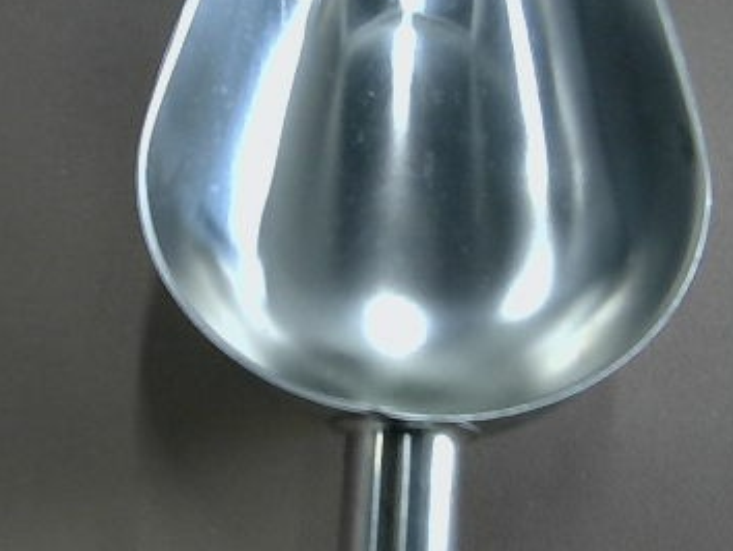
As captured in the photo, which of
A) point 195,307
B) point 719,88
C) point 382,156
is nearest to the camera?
point 195,307

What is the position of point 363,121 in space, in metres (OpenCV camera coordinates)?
(-0.001, -0.032, 0.196)

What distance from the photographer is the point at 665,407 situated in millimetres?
202

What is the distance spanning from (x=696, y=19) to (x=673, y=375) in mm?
81

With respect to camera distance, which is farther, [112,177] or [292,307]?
[112,177]

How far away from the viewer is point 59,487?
19.7cm

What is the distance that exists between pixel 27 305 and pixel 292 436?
0.065 metres

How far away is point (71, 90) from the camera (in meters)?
0.216

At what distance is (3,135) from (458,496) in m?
0.129

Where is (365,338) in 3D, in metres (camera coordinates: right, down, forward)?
(0.000, 0.012, 0.181)

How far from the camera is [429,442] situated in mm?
185

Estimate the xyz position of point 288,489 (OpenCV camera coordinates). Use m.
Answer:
(-0.016, 0.044, 0.197)

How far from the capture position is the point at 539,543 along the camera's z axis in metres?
0.195

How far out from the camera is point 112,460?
0.198m

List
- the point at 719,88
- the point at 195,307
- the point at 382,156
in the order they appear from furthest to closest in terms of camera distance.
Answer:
1. the point at 719,88
2. the point at 382,156
3. the point at 195,307

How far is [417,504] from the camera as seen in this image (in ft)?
0.602

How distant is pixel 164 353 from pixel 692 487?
112 millimetres

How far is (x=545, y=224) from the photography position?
186mm

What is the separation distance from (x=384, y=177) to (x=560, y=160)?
0.034 m

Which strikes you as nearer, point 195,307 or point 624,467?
point 195,307

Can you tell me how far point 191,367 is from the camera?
0.665ft
